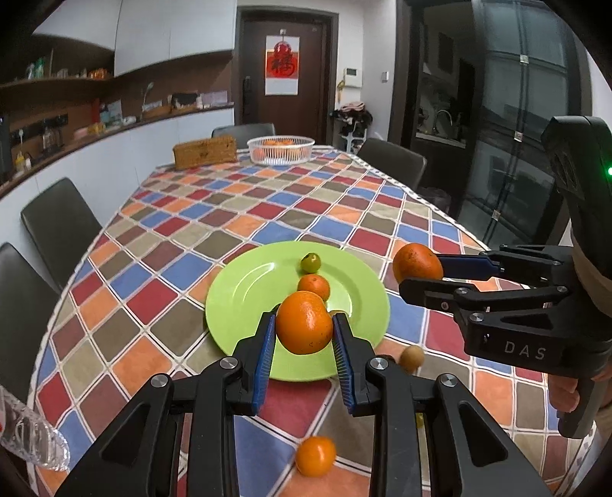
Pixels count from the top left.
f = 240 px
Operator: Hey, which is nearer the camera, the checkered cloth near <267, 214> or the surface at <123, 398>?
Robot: The surface at <123, 398> is the nearer one.
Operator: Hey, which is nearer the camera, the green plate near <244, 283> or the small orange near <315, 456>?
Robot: The small orange is the nearer one.
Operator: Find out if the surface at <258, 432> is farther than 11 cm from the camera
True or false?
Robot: true
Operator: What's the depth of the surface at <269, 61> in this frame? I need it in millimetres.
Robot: Around 1665 mm.
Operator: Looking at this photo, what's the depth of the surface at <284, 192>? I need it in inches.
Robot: Close to 22.9 in.
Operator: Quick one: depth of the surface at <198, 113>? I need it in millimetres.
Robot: Looks like 1454 mm.
